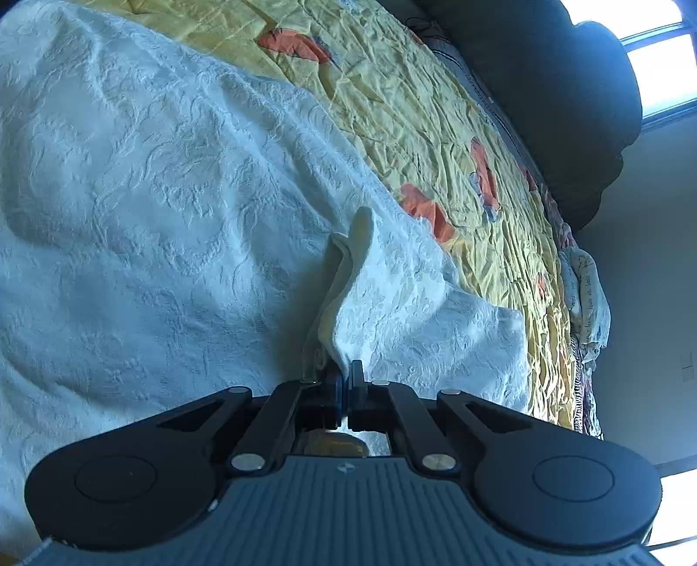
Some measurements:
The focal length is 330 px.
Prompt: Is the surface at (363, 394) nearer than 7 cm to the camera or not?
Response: No.

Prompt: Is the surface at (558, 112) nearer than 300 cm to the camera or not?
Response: Yes.

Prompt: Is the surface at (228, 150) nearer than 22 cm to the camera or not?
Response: Yes.

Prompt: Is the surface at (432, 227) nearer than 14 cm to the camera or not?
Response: No.

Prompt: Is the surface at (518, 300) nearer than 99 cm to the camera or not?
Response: Yes.

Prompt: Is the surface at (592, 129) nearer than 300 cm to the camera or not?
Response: Yes.

